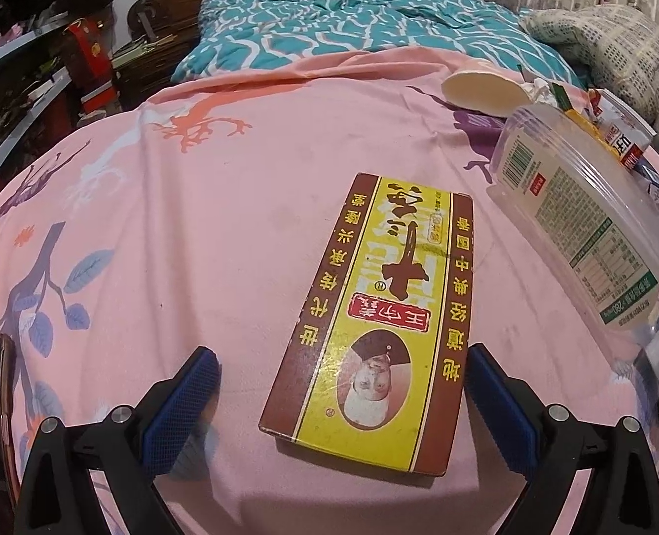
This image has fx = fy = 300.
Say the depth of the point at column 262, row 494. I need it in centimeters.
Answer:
about 8.4 centimeters
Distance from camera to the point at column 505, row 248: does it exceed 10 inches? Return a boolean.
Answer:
false
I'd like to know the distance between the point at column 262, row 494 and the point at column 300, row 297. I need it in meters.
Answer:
about 0.084 meters
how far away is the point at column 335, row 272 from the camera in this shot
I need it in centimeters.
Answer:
about 11.1 centimeters
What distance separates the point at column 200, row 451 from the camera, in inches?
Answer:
about 3.7 inches
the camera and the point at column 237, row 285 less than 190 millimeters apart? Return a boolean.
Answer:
true
